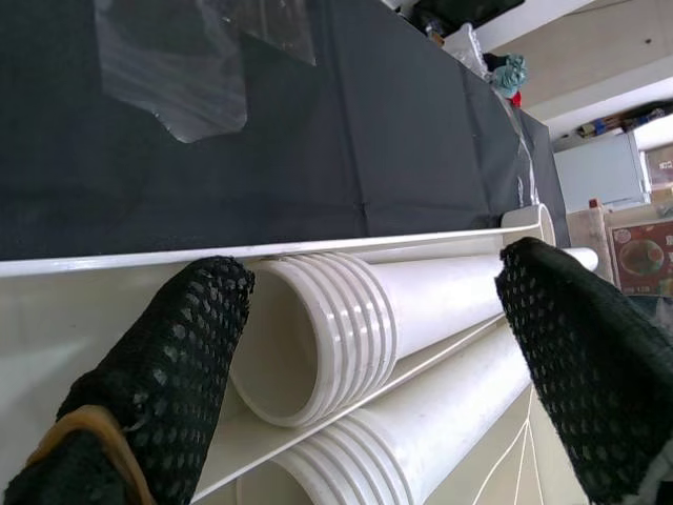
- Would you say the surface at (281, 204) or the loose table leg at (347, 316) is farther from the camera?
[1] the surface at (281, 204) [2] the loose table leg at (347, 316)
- [1] the surface at (281, 204)
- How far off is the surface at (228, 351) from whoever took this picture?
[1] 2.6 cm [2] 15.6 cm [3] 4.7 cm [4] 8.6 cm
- [4] 8.6 cm
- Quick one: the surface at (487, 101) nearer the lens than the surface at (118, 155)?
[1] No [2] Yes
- [1] No
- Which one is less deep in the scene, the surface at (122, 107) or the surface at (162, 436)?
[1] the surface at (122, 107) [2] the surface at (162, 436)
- [2] the surface at (162, 436)
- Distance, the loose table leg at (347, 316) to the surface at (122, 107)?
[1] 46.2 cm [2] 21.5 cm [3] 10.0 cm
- [3] 10.0 cm
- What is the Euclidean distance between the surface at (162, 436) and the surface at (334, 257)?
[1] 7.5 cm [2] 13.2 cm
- [1] 7.5 cm
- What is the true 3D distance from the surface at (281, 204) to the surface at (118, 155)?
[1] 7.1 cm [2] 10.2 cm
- [1] 7.1 cm
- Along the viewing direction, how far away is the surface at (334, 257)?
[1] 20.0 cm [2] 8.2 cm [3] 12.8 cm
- [3] 12.8 cm
